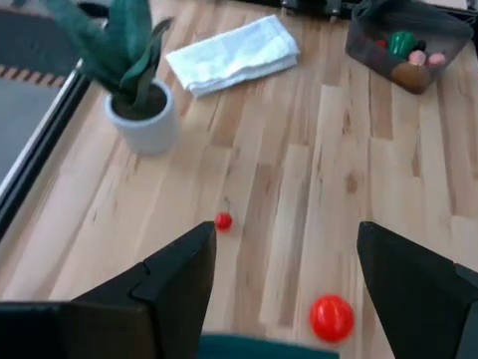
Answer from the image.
If the column index for the red ball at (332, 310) were accidentally copied from the plant, would it be too large or too small, with columns numbered left to right?
=> too small
In a coordinate system for this image where y increases upward, would the red ball get a lower y value than the red cherry at (223, 218)?
=> yes
Suppose the robot is aiming for the plant but is positioned above the red cherry at (223, 218) by mistake. To fix this, should it move right or left?
=> left
If a pointer landed on the red cherry at (223, 218) when it was meant for the red ball, which direction would correct it, right or left?
=> right
